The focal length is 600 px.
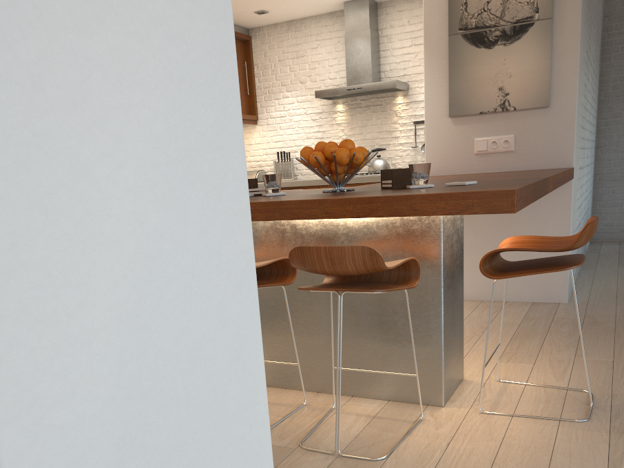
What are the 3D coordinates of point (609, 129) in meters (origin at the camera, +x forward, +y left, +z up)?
(7.00, -3.29, 1.13)

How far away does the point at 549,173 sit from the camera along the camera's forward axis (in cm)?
317

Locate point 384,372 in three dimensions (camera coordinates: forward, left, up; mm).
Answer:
(2418, -300, -567)

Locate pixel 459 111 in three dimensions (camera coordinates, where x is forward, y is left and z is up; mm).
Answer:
(4388, -1019, 835)

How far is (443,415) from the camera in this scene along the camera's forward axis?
241 centimetres

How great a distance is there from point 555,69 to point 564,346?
188 cm

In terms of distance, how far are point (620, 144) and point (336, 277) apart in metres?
5.71

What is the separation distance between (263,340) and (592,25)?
4.04 meters

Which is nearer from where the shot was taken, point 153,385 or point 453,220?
point 153,385

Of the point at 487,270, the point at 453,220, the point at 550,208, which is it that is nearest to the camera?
the point at 487,270

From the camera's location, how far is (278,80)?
807 centimetres

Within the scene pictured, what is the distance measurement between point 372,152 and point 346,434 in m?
5.18

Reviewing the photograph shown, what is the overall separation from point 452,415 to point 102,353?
2071 millimetres

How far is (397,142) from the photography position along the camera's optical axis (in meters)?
7.46

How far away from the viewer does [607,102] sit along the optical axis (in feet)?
22.9

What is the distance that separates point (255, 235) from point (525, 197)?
4.03 ft

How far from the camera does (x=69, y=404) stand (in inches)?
22.0

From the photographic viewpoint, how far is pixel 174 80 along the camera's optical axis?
0.72 meters

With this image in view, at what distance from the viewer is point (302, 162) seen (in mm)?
2726

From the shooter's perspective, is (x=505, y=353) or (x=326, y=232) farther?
(x=505, y=353)

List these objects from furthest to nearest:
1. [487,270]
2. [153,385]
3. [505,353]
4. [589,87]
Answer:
[589,87] → [505,353] → [487,270] → [153,385]

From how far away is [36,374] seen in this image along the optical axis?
1.73 ft

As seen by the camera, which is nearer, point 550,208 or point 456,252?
point 456,252
